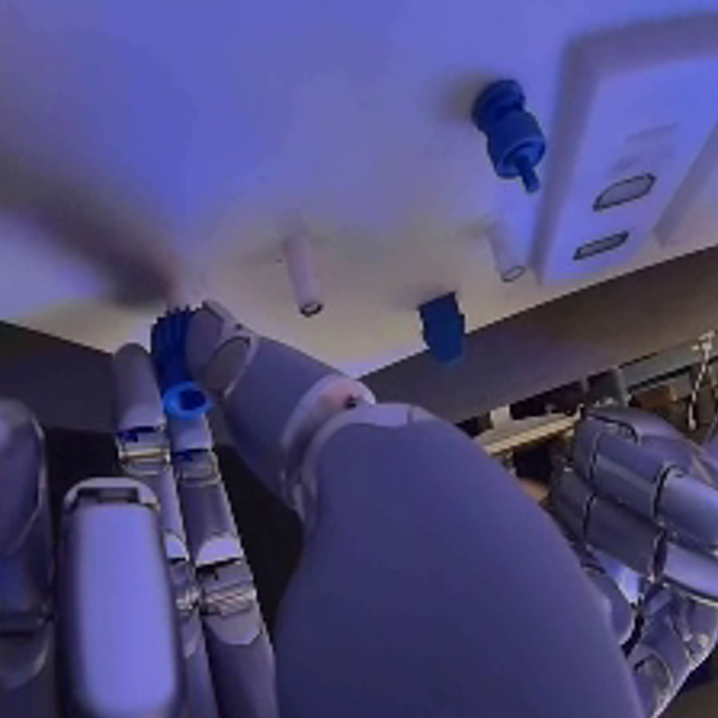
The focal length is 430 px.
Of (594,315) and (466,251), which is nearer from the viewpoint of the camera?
(466,251)

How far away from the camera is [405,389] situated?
344 millimetres

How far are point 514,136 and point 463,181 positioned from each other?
3.3 centimetres

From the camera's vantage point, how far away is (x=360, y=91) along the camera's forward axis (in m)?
0.092

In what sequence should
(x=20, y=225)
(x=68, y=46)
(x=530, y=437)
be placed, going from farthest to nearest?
(x=530, y=437) → (x=20, y=225) → (x=68, y=46)

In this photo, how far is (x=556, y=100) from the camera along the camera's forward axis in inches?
4.25

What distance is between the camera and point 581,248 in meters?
0.174

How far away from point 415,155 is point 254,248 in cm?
5.1

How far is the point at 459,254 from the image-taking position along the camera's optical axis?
0.171 meters

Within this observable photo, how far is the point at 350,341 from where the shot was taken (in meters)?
0.219

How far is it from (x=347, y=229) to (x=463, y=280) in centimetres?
7.6

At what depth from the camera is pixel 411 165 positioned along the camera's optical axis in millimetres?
118

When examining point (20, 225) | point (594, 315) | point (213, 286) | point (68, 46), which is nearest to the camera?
point (68, 46)

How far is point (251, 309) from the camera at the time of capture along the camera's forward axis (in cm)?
15.9

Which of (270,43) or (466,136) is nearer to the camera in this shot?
(270,43)

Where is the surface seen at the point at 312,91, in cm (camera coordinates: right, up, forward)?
(-0.8, 4.6, 8.8)

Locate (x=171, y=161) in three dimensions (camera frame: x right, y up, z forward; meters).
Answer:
(-0.040, 0.037, 0.089)

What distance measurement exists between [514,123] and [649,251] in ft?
0.518

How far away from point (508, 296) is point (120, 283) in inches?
7.23

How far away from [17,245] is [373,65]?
0.086 meters

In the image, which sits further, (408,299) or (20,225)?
(408,299)

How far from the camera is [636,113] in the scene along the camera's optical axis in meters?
0.103

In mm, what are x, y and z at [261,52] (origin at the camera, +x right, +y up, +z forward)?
(-16, 47, 75)
